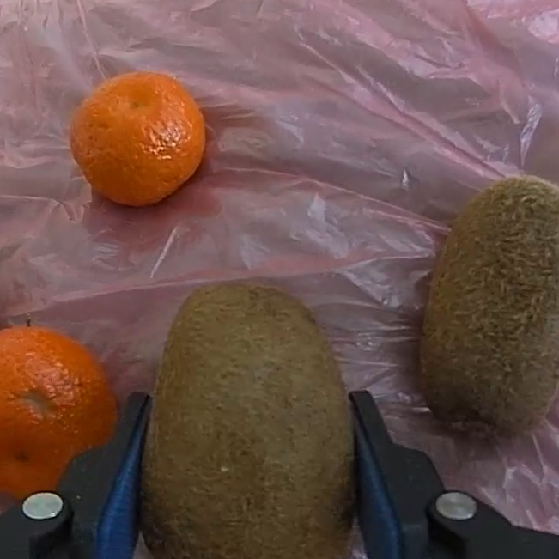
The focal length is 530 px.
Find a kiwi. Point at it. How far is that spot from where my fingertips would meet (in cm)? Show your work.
Where the fingertips would meet: at (250, 415), depth ≈ 12.9 cm
Kiwi: at (246, 501), depth ≈ 8.4 cm
Ahead = object depth − fingertip depth = 8.4 − 12.9 = -4.5 cm
Right of the fingertips ≈ -0.1 cm
Down from the fingertips ≈ 0.3 cm
Total distance = √(ahead² + right² + down²) = √((-4.5)² + (-0.1)² + 0.3²) = 4.5 cm
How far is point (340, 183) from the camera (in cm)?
16.0
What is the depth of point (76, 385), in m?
0.119
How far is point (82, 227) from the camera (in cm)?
16.8
